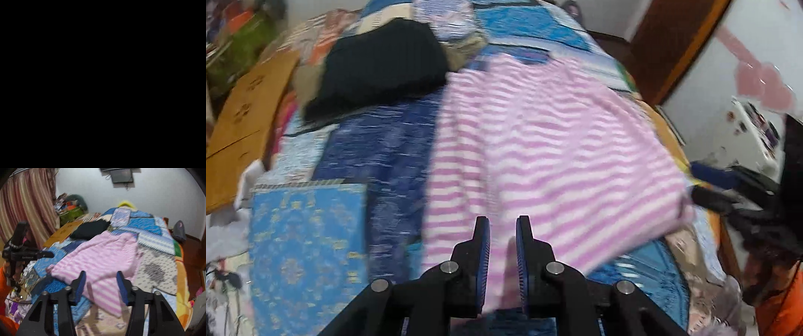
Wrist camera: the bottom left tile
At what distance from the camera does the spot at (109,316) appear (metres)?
0.129 metres.

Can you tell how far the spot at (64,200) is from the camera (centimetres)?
148.2 centimetres.

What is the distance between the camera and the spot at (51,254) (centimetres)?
21.3 centimetres.

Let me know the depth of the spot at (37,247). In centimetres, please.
125.7 centimetres.

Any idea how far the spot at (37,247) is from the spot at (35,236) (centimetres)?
22.0 centimetres.

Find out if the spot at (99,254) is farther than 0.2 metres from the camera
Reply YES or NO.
YES.

